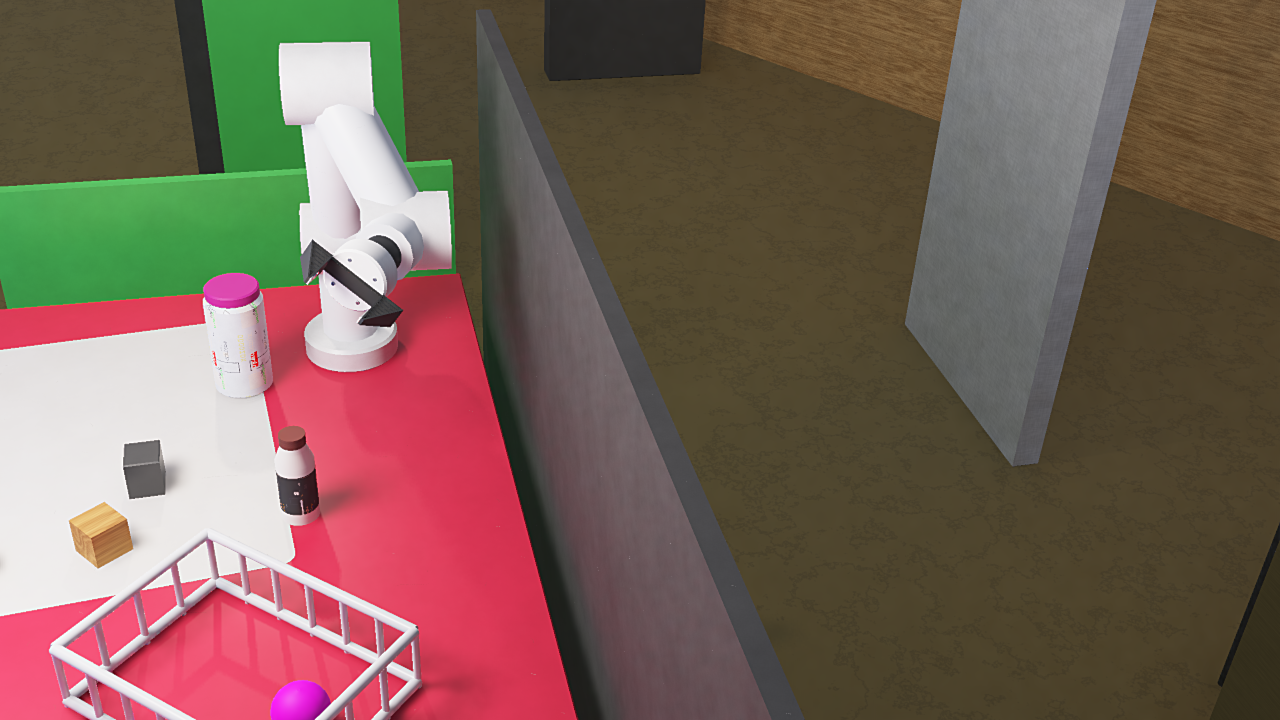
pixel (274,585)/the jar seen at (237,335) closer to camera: Pixel (274,585)
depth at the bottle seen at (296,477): 1.54 m
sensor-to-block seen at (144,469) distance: 1.58 m
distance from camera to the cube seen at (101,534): 1.49 m
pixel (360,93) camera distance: 1.58 m
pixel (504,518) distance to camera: 1.60 m
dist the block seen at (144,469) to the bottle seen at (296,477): 0.19 m
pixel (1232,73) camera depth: 4.03 m
